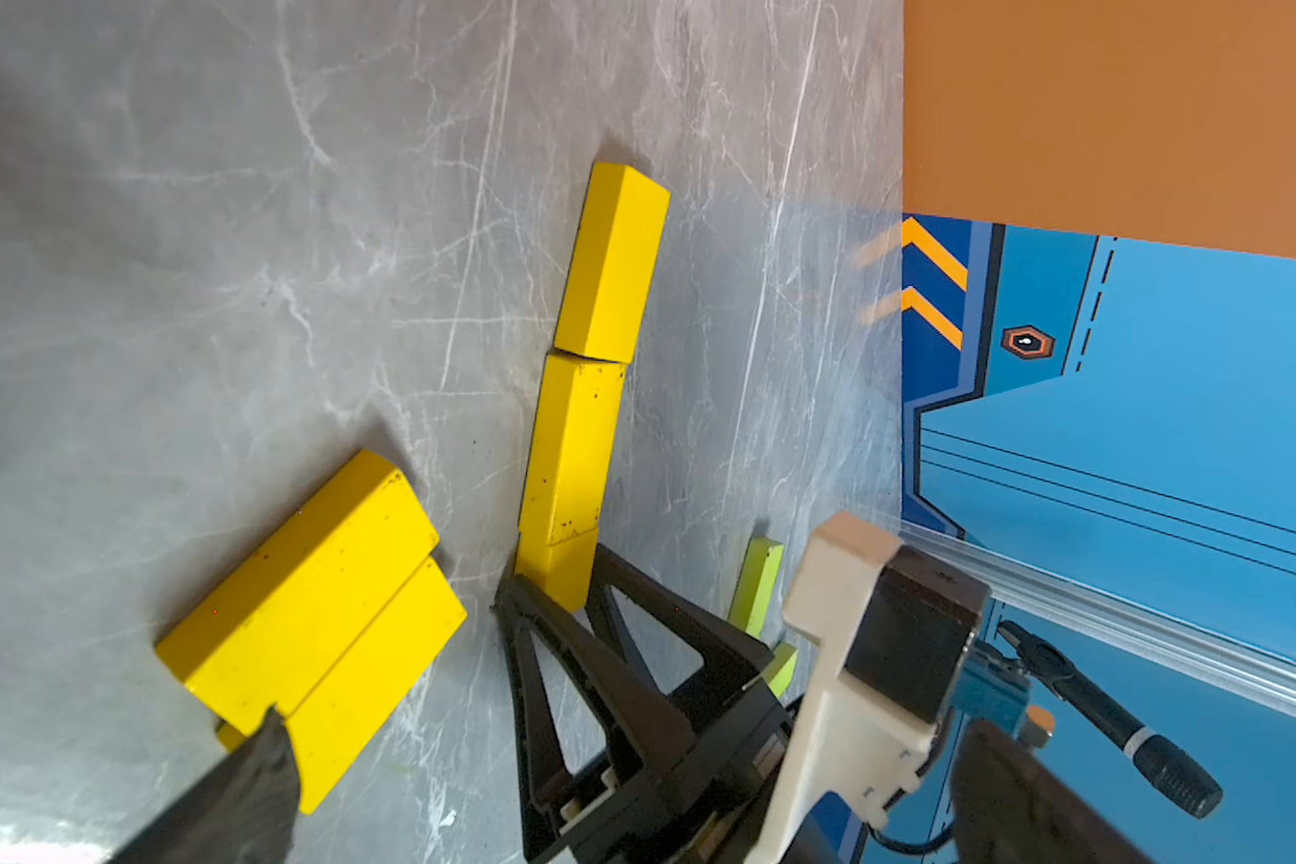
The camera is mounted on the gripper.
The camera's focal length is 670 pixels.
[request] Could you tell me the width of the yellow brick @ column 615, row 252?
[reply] Around 2.9 centimetres across.
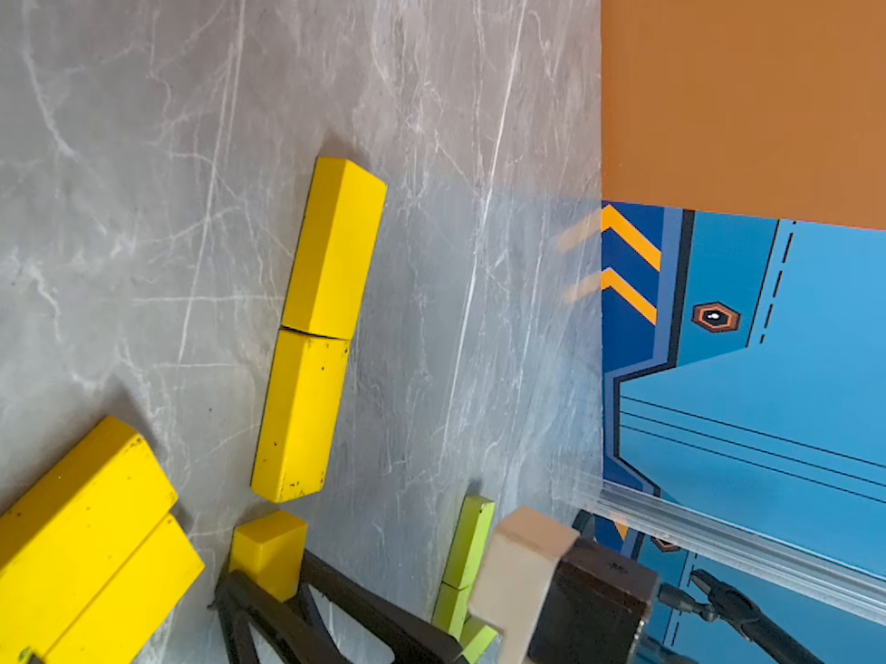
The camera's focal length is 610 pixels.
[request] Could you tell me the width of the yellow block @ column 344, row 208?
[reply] Around 2.9 centimetres across.
